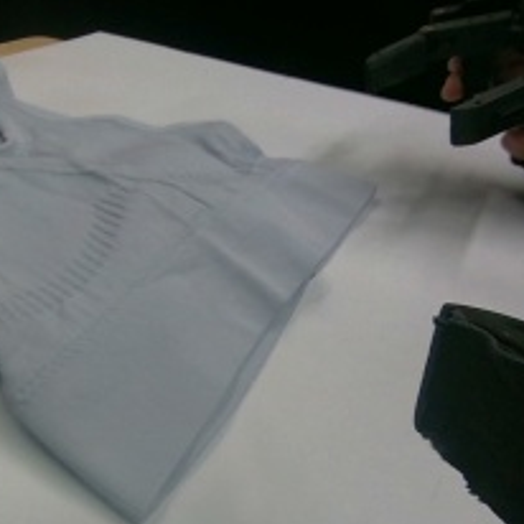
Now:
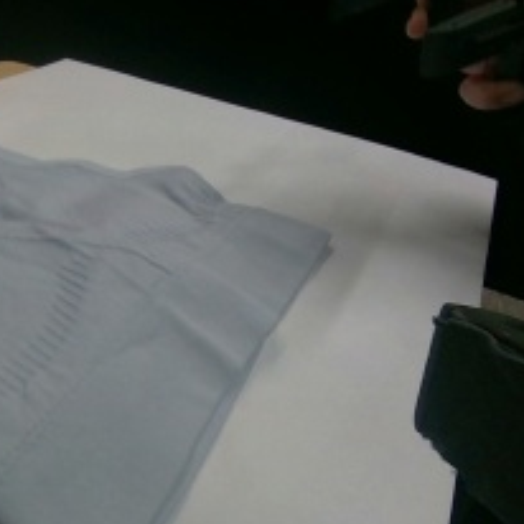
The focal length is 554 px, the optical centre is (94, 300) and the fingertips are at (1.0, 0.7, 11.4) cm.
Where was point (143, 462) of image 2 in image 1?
[185, 384]
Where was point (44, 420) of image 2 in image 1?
[81, 337]
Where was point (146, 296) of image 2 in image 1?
[186, 227]
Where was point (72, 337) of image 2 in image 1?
[109, 262]
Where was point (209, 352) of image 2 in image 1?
[253, 284]
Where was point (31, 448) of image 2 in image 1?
[68, 363]
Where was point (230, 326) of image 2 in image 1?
[274, 261]
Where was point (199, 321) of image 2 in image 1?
[242, 255]
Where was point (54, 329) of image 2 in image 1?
[91, 254]
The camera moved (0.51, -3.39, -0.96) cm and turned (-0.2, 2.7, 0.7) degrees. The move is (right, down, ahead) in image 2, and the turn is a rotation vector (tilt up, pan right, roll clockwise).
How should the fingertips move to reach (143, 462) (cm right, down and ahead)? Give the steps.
Same point in image 1: (185, 384)
Lens distortion: small
Corrected for the turn = (185, 384) rotated by (0.2, -2.7, -0.7) degrees = (159, 381)
Disparity in y = 381 - 462 = -81 px
Pixels from centre = 381 - 300 = 81 px
Depth = (focal length × move down - pixels from centre × move ahead) / disparity = (554 × (-3.39) - 81 × (-0.96)) / (-81) = (-1878.06 - (-77.76)) / (-81) = -1800.3 / (-81) = 22.2 cm
Right of the camera = (x - centre x) × depth / focal length = (143 - 94) × 22.2 / 554 = 2.0 cm
Down from the camera = (y - centre y) × depth / focal length = (462 - 300) × 22.2 / 554 = 6.5 cm
Offset = (right, down, depth) - fingertips = (2.0, 6.5, 22.2) - (1.0, 0.7, 11.4) = (1.0, 5.8, 10.8) cm
If I closed now, would that point be between the fingertips? no
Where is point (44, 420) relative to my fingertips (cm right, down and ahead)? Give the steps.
Same point in image 1: (81, 337)
Lens distortion: small
Corrected for the turn = (81, 337) rotated by (0.2, -2.7, -0.7) degrees = (55, 335)
Disparity in y = 335 - 420 = -85 px
Pixels from centre = 335 - 300 = 35 px
Depth = (focal length × move down - pixels from centre × move ahead) / disparity = (554 × (-3.39) - 35 × (-0.96)) / (-85) = (-1878.06 - (-33.6)) / (-85) = -1844.46 / (-85) = 21.7 cm
Right of the camera = (x - centre x) × depth / focal length = (44 - 94) × 21.7 / 554 = -2.0 cm
Down from the camera = (y - centre y) × depth / focal length = (420 - 300) × 21.7 / 554 = 4.7 cm
Offset = (right, down, depth) - fingertips = (-2.0, 4.7, 21.7) - (1.0, 0.7, 11.4) = (-3.0, 4.0, 10.3) cm
If I closed now, would that point be between the fingertips? no
